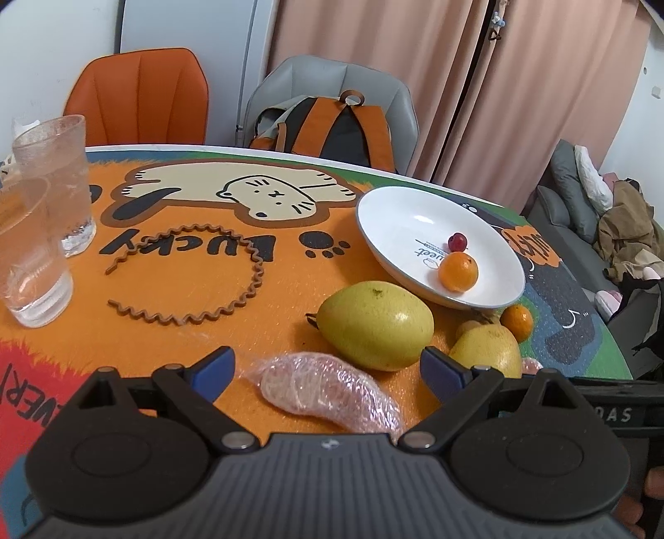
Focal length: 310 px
farther from camera (the surface at (311, 399) vs the surface at (317, 125))	the surface at (317, 125)
closest between the surface at (281, 158) and the surface at (232, 424)	the surface at (232, 424)
the surface at (415, 66) distance from lens	121.8 cm
